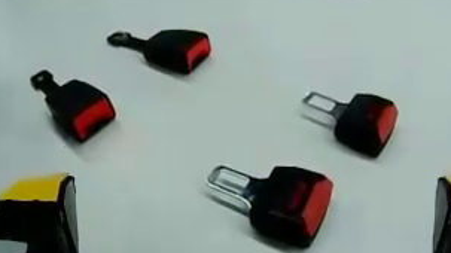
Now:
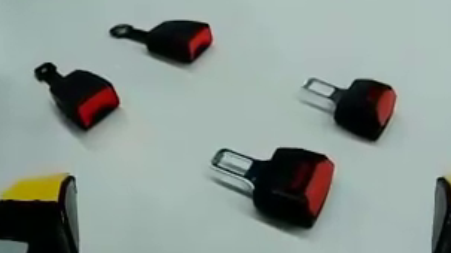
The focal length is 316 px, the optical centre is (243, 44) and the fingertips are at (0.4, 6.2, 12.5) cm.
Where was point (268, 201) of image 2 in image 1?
[265, 221]
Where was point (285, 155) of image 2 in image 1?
[282, 174]
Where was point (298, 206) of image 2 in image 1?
[295, 227]
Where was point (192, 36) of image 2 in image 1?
[190, 46]
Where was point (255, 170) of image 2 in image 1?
[252, 188]
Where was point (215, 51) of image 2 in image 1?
[212, 62]
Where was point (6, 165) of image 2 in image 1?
[2, 174]
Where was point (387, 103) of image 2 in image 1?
[388, 120]
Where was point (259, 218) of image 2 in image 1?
[256, 237]
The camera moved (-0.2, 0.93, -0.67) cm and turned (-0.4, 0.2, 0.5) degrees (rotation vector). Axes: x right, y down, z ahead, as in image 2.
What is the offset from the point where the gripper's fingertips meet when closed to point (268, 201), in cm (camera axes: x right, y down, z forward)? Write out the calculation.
Match in image 1: (265, 221)
Lens distortion: too large to triangulate
Depth ≈ 18.8 cm
Right of the camera ≈ 1.6 cm
Down from the camera ≈ 10.3 cm
From the fingertips = (right, down, depth) - fingertips = (1.6, 10.3, 18.8) - (0.4, 6.2, 12.5) = (1.2, 4.1, 6.3) cm
Would the fingertips close on that exact spot? no
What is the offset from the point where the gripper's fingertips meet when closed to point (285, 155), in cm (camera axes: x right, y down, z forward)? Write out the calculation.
Match in image 1: (282, 174)
Lens distortion: too large to triangulate
Depth ≈ 21.0 cm
Right of the camera ≈ 2.9 cm
Down from the camera ≈ 7.8 cm
From the fingertips = (right, down, depth) - fingertips = (2.9, 7.8, 21.0) - (0.4, 6.2, 12.5) = (2.5, 1.6, 8.5) cm
Would the fingertips close on that exact spot? no
